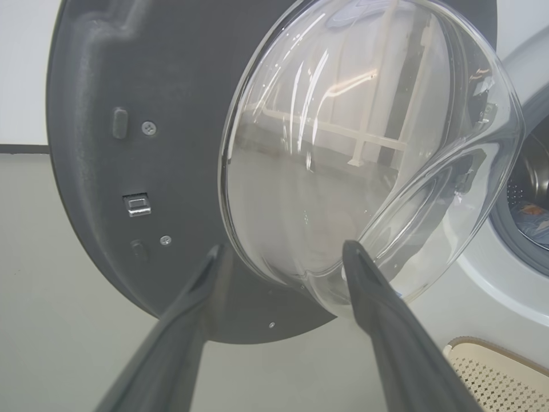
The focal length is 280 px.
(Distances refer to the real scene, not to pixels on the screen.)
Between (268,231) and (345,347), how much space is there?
522 mm

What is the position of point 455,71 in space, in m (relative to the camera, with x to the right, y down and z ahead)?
(0.143, -0.107, 0.213)

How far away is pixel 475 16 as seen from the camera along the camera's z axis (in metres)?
0.258

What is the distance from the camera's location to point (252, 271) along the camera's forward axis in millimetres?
251

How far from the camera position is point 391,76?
18.9 centimetres

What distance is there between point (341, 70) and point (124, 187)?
5.72 inches

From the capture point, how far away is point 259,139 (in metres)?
0.178

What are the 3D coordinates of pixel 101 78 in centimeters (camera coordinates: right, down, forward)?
(-8.0, -5.9, 13.7)

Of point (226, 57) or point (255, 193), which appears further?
point (255, 193)

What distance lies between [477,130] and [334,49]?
0.140 metres

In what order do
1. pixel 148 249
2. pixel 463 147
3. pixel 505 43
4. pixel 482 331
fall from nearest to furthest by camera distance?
pixel 148 249
pixel 463 147
pixel 505 43
pixel 482 331

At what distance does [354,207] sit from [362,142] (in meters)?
0.047

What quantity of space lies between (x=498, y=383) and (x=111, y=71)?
2.359 feet

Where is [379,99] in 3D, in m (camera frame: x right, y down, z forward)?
(0.071, -0.072, 0.187)

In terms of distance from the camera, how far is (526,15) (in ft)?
1.047

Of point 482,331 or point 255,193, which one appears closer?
point 255,193

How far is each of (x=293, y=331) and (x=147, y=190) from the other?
0.261m

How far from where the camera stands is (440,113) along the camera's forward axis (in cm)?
21.1

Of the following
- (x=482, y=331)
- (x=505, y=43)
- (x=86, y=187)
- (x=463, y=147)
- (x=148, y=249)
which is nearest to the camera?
(x=86, y=187)

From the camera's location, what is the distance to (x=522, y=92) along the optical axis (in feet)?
1.171

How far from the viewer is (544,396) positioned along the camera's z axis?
0.423 metres

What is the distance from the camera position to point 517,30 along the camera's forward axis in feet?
1.080

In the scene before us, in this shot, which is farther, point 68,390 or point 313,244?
point 68,390
